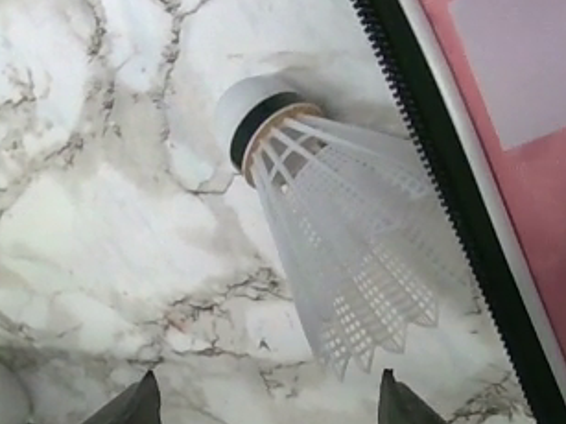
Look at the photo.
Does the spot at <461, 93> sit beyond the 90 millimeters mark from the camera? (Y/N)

Y.

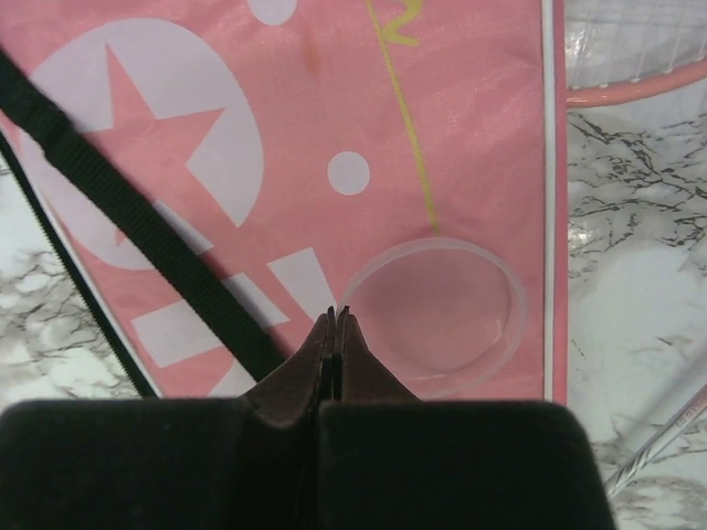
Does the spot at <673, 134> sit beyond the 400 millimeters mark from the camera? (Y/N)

N.

